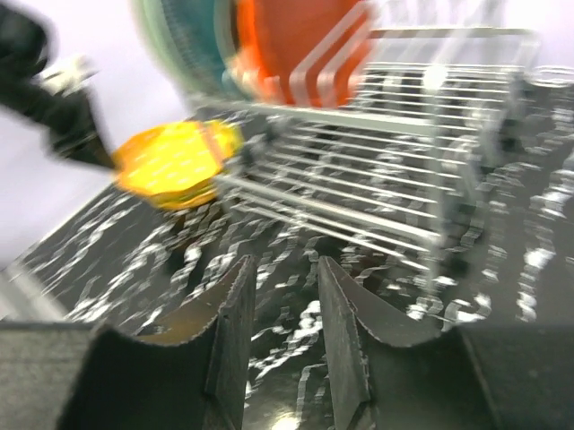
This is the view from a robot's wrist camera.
How far is the rack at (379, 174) from the end of the gripper fingers in cm? Number only.
40.6
